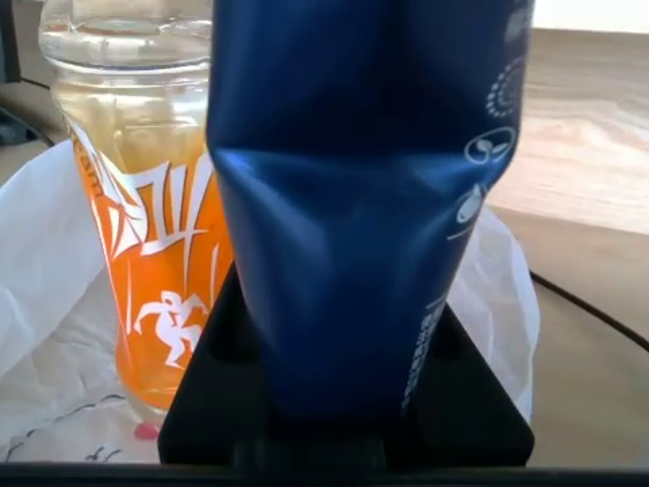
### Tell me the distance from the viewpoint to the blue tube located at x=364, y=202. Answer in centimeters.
4.7 cm.

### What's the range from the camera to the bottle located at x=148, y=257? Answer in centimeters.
15.6 cm.

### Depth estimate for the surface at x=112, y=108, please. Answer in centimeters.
12.7 cm.

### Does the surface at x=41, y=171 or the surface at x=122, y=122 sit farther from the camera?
The surface at x=41, y=171.

